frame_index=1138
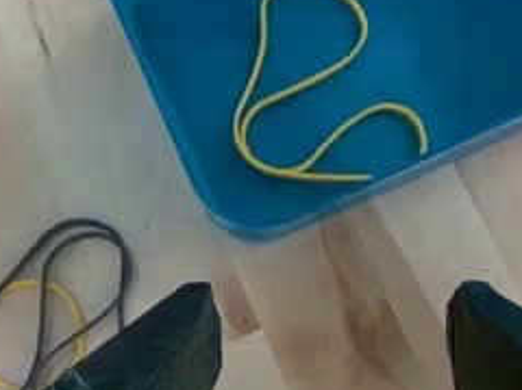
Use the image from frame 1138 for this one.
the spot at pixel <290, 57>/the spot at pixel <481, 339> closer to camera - The spot at pixel <481, 339>
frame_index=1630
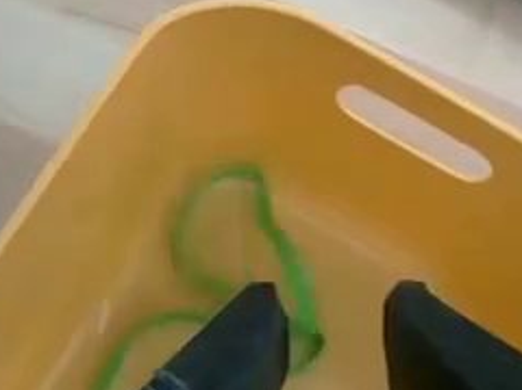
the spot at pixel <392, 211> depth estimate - 227 mm
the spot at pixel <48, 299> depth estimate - 190 mm
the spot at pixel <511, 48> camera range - 283 mm
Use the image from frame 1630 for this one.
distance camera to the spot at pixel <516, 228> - 194 mm
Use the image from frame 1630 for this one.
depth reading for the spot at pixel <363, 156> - 213 mm
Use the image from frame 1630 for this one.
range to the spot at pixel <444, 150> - 213 mm
